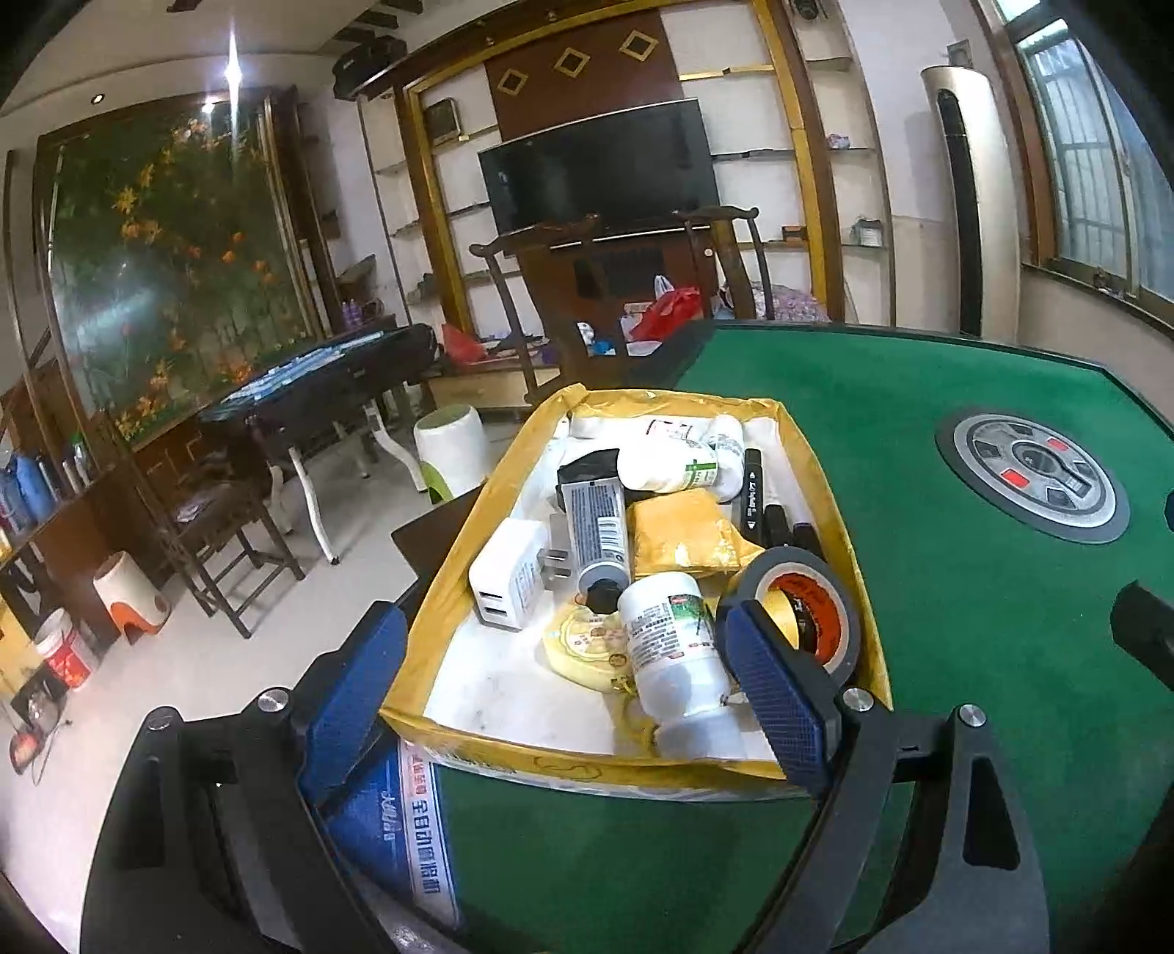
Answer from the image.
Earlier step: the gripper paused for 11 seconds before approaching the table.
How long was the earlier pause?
11 seconds.
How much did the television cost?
Can't tell from a photo.
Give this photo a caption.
A gripper reaches toward a box of household odds and ends on a green table.
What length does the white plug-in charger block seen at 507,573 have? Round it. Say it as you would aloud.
Five centimetres
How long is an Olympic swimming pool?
An Olympic swimming pool is 50 metres long.
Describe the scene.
A two-jawed gripper is held over an open box of small items on a green-topped table. The box holds bottles, a tube, a charger, tape and other odds and ends. Behind it is a living room with wooden chairs, a television and a large floral panel.
